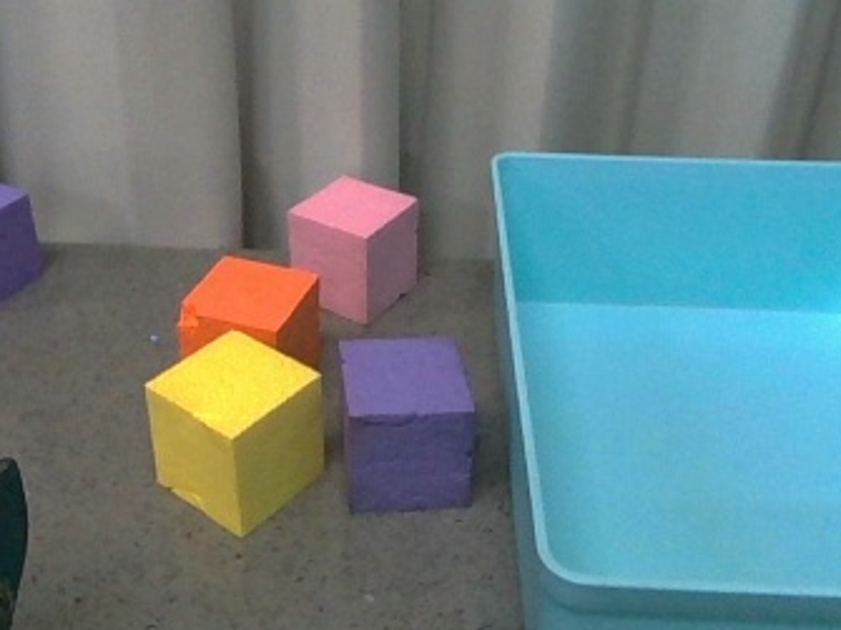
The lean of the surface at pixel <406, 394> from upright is 89 deg.
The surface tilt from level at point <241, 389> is 1 deg.
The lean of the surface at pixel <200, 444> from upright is 0 deg.
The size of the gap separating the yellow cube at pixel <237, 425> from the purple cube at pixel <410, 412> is 1.1 cm.
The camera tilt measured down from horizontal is 33 deg.
